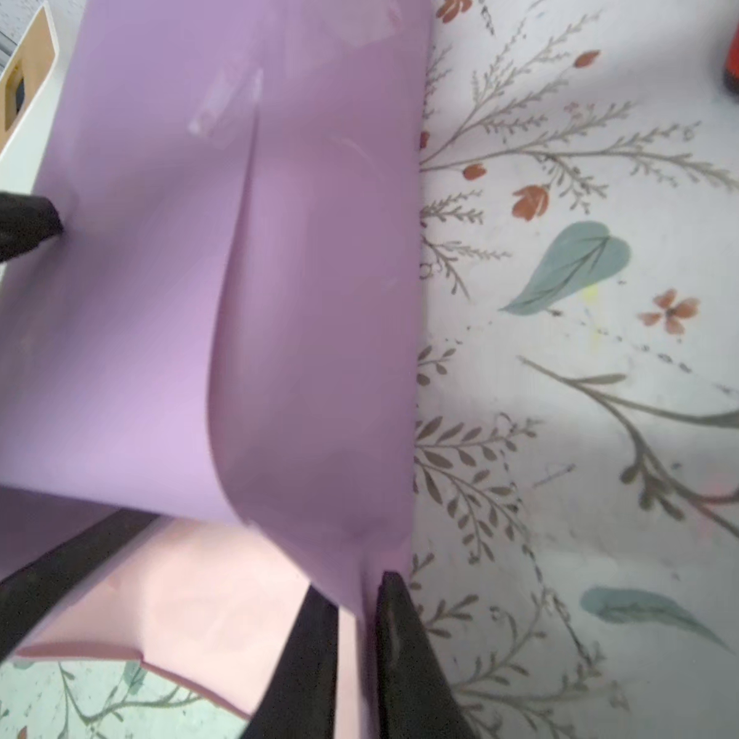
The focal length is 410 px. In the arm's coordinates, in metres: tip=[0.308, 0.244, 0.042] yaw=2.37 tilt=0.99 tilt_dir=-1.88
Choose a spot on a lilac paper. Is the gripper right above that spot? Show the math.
Lilac paper: pixel (228, 178)
Where the gripper would land: (414, 588)
Error right in the picture ≈ 0.005 m, after correcting for the viewing angle (in raw pixels, the point is left of the landing spot)
Error up in the picture ≈ 0.071 m
Picture right, in the arm's axes = (cos(yaw), sin(yaw)) = (cos(2.37), sin(2.37)) = (-0.717, 0.697)
Picture up, in the arm's axes = (-sin(yaw), cos(yaw)) = (-0.697, -0.717)
Move = error right × picture right + error up × picture up = 0.005 × (-0.717, 0.697) + 0.071 × (-0.697, -0.717) = (-0.053, -0.047) m
Goal = tip + move = (0.308, 0.244) + (-0.053, -0.047) = (0.255, 0.197) m
Distance to move = √((-0.053)² + (-0.047)²) = 0.071 m
Lined up (within 0.02 m)? 0.071 ≥ 0.02, so no
